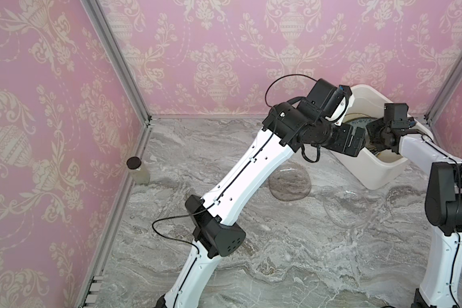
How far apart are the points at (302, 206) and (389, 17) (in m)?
0.66
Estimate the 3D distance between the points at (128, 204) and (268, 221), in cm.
47.8
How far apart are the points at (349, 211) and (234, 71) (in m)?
0.64
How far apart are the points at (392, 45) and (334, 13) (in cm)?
24.4
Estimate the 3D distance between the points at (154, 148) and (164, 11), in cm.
49.2
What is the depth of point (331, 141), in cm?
65.4
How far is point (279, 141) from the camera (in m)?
0.52
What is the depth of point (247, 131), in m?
1.19
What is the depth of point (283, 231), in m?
0.93
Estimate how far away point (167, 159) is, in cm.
110.6
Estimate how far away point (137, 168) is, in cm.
96.7
